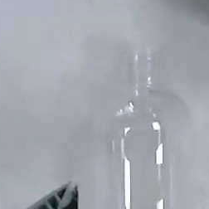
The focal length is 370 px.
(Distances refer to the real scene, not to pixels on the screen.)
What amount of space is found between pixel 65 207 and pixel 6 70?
9.1 cm

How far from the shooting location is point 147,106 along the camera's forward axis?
0.173 m

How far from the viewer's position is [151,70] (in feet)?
0.568

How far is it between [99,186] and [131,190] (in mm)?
15

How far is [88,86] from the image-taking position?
0.177 m

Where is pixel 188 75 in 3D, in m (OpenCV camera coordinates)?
(0.038, -0.013, 0.171)

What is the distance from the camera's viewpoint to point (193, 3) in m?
0.170

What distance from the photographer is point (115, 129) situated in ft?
0.574

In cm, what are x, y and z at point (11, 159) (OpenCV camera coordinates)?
(-4.5, 2.7, 18.1)

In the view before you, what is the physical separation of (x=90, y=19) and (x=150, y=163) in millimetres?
72

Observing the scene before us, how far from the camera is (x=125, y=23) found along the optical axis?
0.174 m

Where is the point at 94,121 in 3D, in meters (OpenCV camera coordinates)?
(-0.005, 0.008, 0.176)

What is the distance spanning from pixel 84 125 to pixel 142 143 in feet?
0.094

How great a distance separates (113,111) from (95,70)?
0.021 metres

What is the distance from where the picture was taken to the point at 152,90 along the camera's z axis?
173 millimetres

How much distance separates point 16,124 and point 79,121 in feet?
0.101

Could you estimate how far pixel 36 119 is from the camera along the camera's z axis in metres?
0.180

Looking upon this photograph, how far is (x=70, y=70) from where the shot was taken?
0.178 meters
